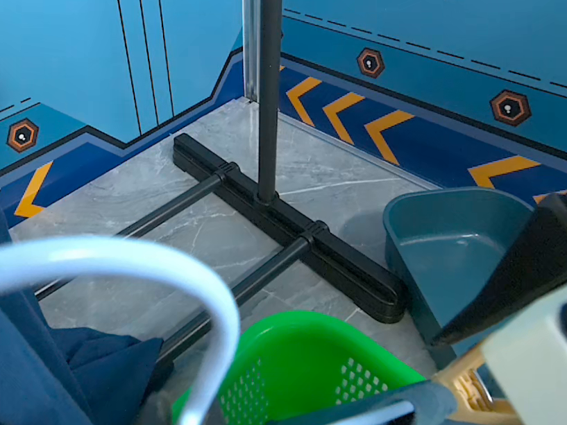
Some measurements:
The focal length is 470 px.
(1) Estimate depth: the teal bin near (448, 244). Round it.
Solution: 63 cm
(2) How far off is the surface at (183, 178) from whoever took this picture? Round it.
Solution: 70 cm
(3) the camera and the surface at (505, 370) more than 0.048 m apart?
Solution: Yes
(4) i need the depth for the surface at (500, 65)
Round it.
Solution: 64 cm
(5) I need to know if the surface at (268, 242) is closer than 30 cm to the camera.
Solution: No
